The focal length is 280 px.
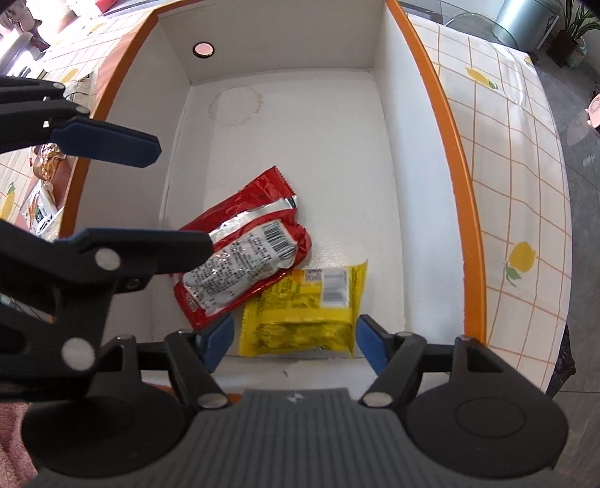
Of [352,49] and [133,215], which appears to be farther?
[352,49]

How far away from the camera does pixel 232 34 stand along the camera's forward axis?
0.671 feet

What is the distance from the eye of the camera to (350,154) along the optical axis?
23.4 cm

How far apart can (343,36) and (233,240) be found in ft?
0.724

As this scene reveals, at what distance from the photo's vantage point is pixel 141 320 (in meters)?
0.203

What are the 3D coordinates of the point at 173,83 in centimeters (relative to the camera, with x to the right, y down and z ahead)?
(-12.6, -17.3, 22.8)

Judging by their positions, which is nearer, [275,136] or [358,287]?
[358,287]

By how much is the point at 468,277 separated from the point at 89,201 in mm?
214

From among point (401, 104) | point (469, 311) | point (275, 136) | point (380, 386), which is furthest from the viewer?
point (275, 136)

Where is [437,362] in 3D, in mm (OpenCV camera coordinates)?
(45, 35, 78)

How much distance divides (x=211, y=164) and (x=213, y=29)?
0.138 m

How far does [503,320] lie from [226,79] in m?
0.369

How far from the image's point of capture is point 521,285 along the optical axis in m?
0.200

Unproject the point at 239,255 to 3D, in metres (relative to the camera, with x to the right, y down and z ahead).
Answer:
(-0.040, 0.001, 0.194)

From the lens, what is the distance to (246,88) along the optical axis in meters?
0.258

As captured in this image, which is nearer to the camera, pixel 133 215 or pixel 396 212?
pixel 133 215

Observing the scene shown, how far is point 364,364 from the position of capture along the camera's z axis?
200 mm

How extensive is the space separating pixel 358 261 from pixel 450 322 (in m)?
0.104

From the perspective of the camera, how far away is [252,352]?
192 mm

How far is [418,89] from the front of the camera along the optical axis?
0.146m

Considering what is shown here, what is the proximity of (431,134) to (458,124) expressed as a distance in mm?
149

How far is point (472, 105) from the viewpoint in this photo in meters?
0.241

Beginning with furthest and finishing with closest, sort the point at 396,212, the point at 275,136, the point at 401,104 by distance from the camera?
1. the point at 275,136
2. the point at 396,212
3. the point at 401,104
